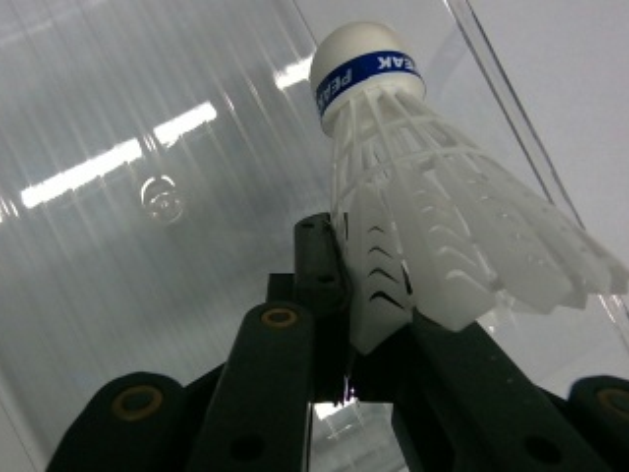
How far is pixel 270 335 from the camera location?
0.227 feet

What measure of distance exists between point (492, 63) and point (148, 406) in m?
0.171

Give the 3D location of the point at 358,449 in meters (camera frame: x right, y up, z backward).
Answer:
(0.016, -0.076, -0.152)

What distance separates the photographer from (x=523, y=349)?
0.165 metres

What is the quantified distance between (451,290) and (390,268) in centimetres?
1.2

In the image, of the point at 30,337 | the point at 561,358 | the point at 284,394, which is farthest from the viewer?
the point at 561,358

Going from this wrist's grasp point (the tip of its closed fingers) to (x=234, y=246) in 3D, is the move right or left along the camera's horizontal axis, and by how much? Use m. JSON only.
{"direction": "left", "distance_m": 0.033}

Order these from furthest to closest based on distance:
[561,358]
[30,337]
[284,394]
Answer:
[561,358] > [30,337] > [284,394]

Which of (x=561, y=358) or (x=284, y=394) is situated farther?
(x=561, y=358)

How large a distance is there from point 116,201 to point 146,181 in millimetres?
12

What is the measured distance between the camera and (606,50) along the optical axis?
17.8 centimetres

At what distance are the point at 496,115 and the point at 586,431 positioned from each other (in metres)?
0.137

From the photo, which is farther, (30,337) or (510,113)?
(510,113)

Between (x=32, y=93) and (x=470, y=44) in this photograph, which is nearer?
(x=32, y=93)

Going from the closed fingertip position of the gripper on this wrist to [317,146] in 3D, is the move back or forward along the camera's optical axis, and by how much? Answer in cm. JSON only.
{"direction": "forward", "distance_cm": 4.4}

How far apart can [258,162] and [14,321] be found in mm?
100

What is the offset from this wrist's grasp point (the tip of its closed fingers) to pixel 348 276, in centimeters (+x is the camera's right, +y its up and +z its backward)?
(0.2, -0.2, 2.6)

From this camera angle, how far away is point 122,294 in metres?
0.144

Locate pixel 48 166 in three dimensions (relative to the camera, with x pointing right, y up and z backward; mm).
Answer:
(-92, 24, -142)

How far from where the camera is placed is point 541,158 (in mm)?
171

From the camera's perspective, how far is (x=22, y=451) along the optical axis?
0.136m

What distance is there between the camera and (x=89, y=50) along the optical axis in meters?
0.146

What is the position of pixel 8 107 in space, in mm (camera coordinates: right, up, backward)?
(-106, 45, -141)

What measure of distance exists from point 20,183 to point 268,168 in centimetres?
8.5

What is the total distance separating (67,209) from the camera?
14.2 centimetres

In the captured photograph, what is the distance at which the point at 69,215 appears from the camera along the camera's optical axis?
142 millimetres

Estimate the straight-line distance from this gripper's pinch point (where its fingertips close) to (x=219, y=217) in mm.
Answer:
56
